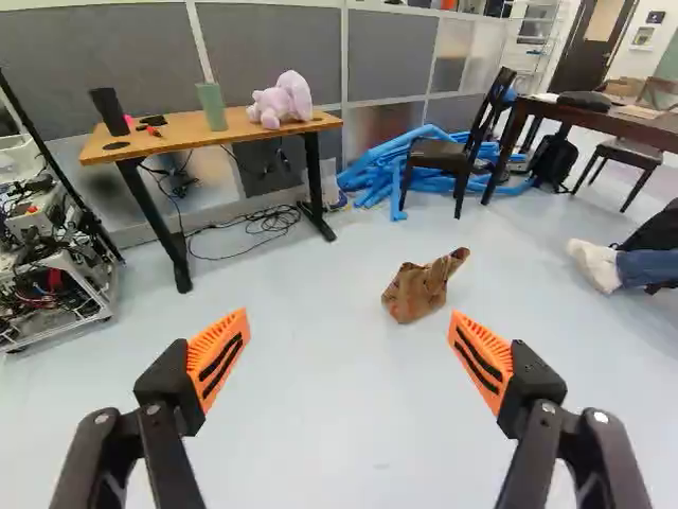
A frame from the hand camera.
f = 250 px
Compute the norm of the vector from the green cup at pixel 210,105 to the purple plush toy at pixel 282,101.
295 mm
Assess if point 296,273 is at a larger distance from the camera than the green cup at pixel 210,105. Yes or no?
yes
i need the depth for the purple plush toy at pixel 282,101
1114 mm
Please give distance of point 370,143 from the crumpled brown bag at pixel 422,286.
1522 mm
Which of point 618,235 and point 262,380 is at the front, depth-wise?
point 262,380
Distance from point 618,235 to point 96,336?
3198 mm
